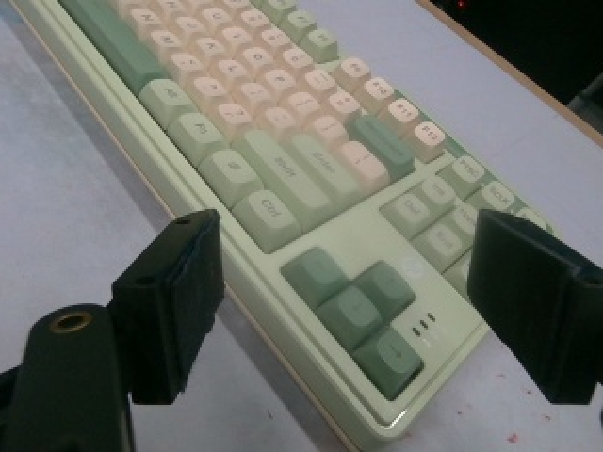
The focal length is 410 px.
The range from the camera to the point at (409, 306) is 0.154 metres.
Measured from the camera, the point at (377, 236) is 0.170 metres away.
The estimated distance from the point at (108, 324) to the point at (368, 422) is 0.091 metres.
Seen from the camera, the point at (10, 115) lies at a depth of 0.177 metres.
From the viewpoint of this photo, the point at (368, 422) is 0.126 metres away.
